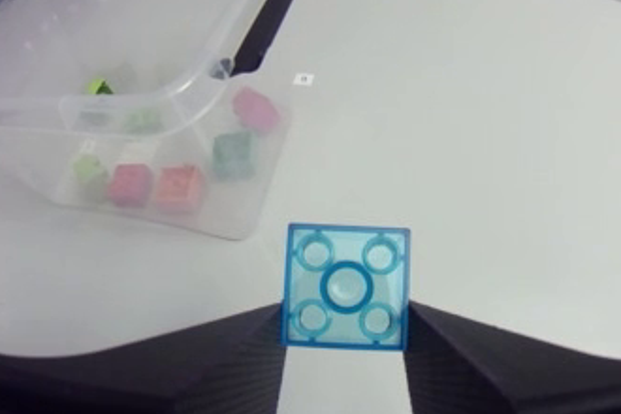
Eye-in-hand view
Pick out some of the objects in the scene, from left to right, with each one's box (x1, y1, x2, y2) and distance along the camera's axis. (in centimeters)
- green block: [72, 154, 107, 184], 25.7 cm
- pink block: [107, 164, 152, 207], 27.3 cm
- green block: [124, 109, 162, 134], 15.7 cm

